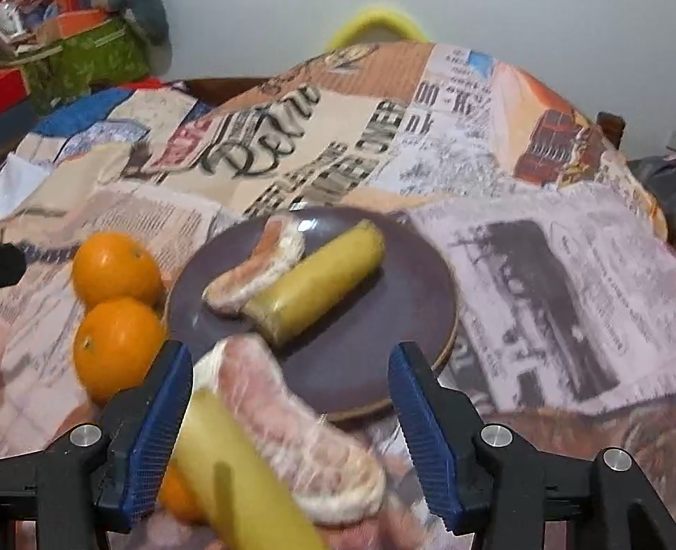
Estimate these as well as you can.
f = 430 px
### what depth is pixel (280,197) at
39.2 centimeters

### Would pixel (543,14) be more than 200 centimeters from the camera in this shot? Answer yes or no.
no

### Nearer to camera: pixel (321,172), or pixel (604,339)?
pixel (604,339)

